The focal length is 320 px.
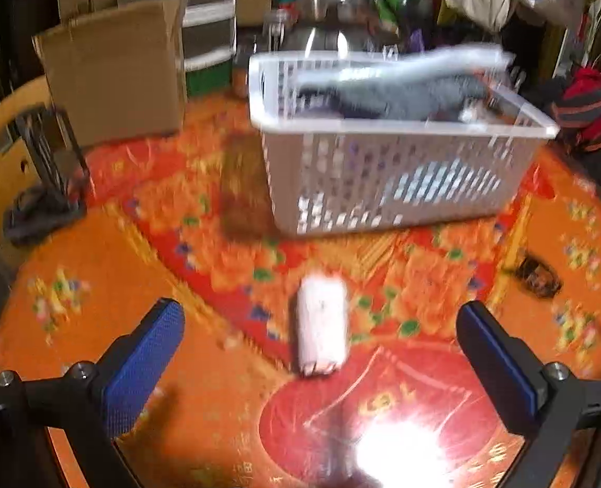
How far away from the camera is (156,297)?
25.2 centimetres

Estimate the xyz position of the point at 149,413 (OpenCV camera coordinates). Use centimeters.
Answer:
(-10.6, 12.1, 18.5)

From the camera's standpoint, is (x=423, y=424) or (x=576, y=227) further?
(x=576, y=227)

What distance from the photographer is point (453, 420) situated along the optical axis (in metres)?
0.185

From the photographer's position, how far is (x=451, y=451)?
16.9 centimetres

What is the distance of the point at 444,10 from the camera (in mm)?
859

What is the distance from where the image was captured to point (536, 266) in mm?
260

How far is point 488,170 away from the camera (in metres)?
0.256

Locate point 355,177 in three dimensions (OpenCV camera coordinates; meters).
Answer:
(0.042, -0.051, 0.241)

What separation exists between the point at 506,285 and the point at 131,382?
0.309 m

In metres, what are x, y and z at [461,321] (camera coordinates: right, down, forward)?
(0.056, 0.029, 0.102)

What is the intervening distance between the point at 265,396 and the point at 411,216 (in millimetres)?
206

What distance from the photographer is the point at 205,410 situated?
0.192 m

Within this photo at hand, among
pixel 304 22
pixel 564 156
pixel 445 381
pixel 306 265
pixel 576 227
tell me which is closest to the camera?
pixel 445 381

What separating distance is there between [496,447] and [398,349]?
114mm

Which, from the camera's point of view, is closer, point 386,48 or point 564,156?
point 386,48

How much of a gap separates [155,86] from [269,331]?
0.362 metres

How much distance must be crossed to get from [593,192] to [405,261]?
434 mm

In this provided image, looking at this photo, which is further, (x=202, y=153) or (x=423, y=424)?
(x=202, y=153)

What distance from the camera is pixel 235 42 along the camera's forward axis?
541 mm

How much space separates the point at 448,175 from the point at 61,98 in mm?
513

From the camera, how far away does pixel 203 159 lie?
393mm

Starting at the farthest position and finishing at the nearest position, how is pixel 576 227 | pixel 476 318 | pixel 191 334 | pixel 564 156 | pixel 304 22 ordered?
pixel 564 156 → pixel 304 22 → pixel 576 227 → pixel 191 334 → pixel 476 318
